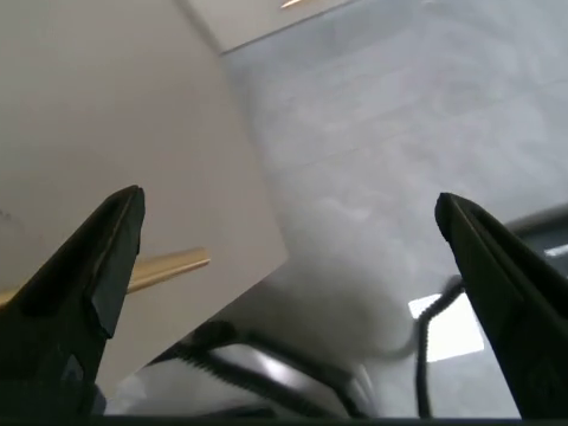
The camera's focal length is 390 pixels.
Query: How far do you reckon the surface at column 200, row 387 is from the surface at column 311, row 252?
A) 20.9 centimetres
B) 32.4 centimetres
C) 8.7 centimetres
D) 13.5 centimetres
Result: B
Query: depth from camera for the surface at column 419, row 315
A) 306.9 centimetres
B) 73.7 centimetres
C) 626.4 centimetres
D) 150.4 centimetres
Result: B
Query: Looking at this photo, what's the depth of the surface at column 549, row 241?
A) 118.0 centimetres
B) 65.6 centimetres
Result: B
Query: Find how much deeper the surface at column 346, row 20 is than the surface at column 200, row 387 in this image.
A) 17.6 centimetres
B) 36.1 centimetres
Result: A
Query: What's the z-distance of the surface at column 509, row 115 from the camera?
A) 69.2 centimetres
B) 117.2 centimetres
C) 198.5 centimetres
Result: A
